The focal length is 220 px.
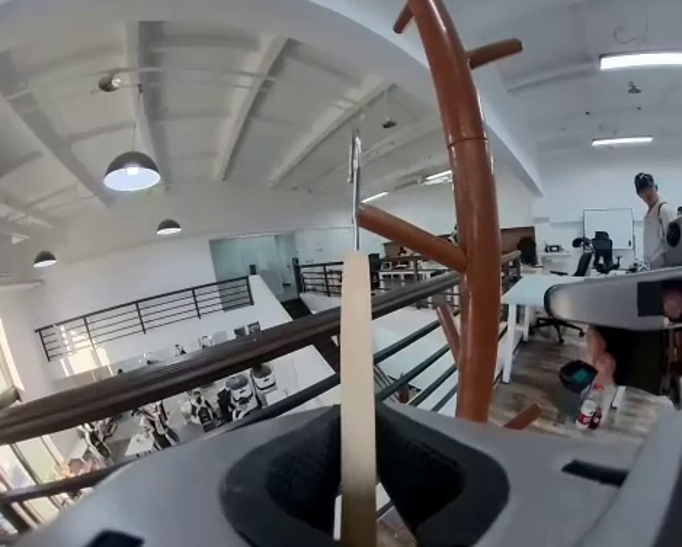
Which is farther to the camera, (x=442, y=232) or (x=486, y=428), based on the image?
(x=442, y=232)

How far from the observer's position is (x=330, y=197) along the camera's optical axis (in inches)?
270.08

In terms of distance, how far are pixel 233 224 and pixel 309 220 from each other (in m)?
2.187

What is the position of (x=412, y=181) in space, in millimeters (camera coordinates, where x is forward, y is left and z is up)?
(5926, -1996, 2674)

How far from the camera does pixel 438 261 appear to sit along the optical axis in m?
0.155

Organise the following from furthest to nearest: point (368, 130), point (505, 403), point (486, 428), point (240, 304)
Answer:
point (240, 304) > point (368, 130) > point (505, 403) > point (486, 428)

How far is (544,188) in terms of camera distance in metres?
3.690

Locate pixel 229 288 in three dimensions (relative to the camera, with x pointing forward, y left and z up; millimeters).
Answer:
(5421, 2922, -357)

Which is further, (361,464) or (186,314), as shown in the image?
(186,314)

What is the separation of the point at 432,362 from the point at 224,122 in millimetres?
4520

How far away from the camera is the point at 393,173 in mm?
5881

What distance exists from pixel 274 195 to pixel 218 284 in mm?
2828

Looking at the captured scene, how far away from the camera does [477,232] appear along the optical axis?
0.140 metres

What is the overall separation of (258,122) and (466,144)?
4.551 meters

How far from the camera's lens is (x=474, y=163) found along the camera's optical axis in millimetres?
134

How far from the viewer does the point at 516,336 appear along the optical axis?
193.8cm

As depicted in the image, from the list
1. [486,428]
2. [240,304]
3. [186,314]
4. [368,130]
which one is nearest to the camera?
[486,428]

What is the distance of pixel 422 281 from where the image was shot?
994 millimetres

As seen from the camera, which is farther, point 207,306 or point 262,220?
point 262,220

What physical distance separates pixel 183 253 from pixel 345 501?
603.2 cm

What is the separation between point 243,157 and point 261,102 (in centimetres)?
176.7

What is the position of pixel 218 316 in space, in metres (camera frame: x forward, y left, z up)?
(5.090, 3.080, -1.025)

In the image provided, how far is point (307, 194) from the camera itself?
6554mm
